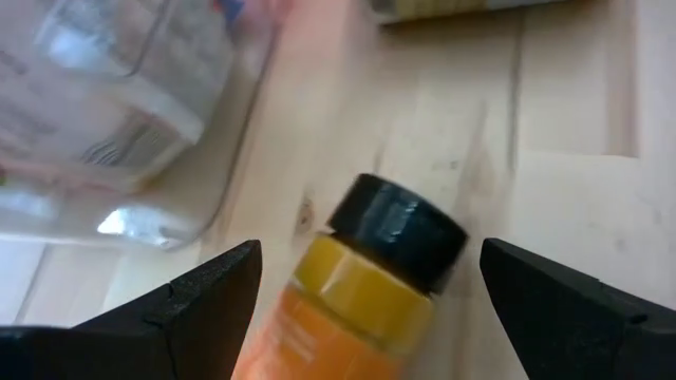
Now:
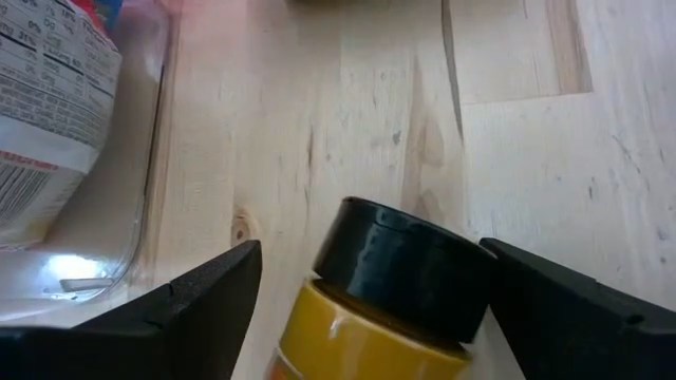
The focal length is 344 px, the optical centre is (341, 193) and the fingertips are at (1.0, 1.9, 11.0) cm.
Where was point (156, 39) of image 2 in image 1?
[260, 43]
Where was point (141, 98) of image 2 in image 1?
[240, 91]
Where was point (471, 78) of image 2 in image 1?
[530, 128]
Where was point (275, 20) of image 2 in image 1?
[364, 45]
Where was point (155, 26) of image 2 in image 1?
[261, 31]
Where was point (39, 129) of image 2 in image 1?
[179, 105]
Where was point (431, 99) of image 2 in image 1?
[490, 139]
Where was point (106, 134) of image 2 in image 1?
[214, 116]
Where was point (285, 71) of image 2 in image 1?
[367, 90]
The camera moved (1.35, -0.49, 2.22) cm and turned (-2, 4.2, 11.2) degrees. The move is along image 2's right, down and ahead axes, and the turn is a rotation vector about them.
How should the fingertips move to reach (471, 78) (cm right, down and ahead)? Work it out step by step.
Same point in image 1: (530, 128)
Lens distortion: small
Without the rotation = (530, 128) rotated by (2, -4.2, -11.2) degrees = (483, 86)
Disparity in x = 483 - 471 = 12 px
Pixels from centre = 483 - 341 = 142 px
Depth = (focal length × move right - pixels from centre × move ahead) / disparity = (344 × 1.35 - 142 × 2.22) / 12 = (464.4 - 315.24) / 12 = 149.16 / 12 = 12.4 cm
Right of the camera = (x - centre x) × depth / focal length = (471 - 341) × 12.4 / 344 = 4.7 cm
Down from the camera = (y - centre y) × depth / focal length = (78 - 193) × 12.4 / 344 = -4.1 cm
Offset = (right, down, depth) - fingertips = (4.7, -4.1, 12.4) - (1.0, 1.9, 11.0) = (3.7, -6.0, 1.4) cm
Is that point where the fingertips would close? no
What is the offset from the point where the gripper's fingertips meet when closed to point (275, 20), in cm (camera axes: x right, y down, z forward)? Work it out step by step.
Same point in image 1: (364, 45)
Lens distortion: small
Without the rotation = (364, 45) rotated by (2, -4.2, -11.2) degrees = (308, 31)
Disparity in x = 308 - 275 = 33 px
Pixels from centre = 308 - 341 = -33 px
Depth = (focal length × move right - pixels from centre × move ahead) / disparity = (344 × 1.35 - (-33) × 2.22) / 33 = (464.4 - (-73.26)) / 33 = 537.66 / 33 = 16.3 cm
Right of the camera = (x - centre x) × depth / focal length = (275 - 341) × 16.3 / 344 = -3.1 cm
Down from the camera = (y - centre y) × depth / focal length = (20 - 193) × 16.3 / 344 = -8.2 cm
Offset = (right, down, depth) - fingertips = (-3.1, -8.2, 16.3) - (1.0, 1.9, 11.0) = (-4.1, -10.1, 5.3) cm
Is that point where the fingertips would close? no
